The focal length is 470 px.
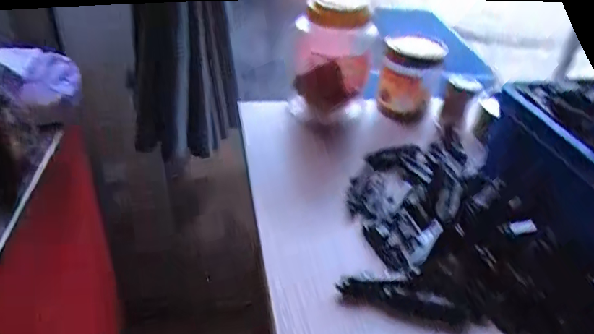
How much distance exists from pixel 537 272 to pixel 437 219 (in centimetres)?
10.6

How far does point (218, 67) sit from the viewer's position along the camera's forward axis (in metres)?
1.08

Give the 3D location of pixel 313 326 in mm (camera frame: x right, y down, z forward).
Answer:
(15, 143, 423)

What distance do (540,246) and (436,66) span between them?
12.43 inches

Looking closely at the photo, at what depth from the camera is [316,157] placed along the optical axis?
769 millimetres

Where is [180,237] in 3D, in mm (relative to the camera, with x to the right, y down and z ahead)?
(-278, 168, 1119)

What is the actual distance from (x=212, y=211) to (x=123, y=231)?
38.5cm

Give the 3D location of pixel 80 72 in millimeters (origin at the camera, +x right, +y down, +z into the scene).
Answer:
(-296, -129, 642)

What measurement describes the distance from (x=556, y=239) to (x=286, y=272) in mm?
276

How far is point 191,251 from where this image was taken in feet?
3.74

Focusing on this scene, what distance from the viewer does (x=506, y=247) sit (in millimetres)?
472

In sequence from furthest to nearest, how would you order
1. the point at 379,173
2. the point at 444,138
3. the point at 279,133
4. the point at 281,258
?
the point at 279,133 > the point at 444,138 > the point at 379,173 > the point at 281,258

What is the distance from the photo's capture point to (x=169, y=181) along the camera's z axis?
3.362 ft

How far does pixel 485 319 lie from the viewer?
0.42 meters

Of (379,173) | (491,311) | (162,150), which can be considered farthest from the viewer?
(162,150)

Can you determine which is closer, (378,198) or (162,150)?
(378,198)

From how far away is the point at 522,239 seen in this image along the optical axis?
47.2 centimetres

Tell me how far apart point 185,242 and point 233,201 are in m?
0.19

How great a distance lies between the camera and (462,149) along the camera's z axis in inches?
24.43

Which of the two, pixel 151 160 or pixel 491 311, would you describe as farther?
pixel 151 160

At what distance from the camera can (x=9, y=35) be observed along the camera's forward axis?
0.58 meters

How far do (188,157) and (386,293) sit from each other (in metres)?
0.55

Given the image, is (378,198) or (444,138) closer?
(378,198)
